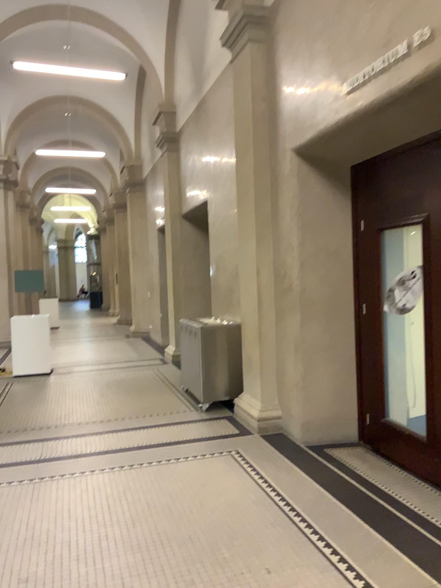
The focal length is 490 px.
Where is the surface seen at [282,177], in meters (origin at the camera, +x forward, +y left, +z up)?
(4.60, -0.59, 1.04)

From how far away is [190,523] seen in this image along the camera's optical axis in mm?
3174

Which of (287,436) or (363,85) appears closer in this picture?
(363,85)

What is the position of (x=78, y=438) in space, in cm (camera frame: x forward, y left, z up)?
(468, 135, -144)

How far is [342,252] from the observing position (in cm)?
460

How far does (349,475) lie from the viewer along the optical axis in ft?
12.6

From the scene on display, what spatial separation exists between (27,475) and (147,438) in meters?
1.13

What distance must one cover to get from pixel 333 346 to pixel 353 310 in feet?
1.38

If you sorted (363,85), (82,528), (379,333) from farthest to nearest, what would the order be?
(379,333) > (363,85) > (82,528)

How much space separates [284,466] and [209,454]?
70 centimetres

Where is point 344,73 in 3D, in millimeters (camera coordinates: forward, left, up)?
(3570, -911, 1560)

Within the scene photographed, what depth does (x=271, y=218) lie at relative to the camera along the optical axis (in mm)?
4898

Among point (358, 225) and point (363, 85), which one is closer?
point (363, 85)

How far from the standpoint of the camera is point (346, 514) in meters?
3.22

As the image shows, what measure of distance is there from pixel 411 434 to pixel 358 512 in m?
0.95

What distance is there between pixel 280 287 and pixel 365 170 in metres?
1.30

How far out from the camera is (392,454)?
4043 mm

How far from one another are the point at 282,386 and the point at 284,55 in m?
3.11

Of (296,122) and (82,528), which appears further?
(296,122)

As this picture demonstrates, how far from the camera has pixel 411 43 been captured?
9.39ft

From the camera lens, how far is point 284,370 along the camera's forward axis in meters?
4.64

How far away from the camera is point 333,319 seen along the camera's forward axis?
460cm

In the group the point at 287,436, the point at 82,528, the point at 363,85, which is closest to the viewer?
the point at 82,528
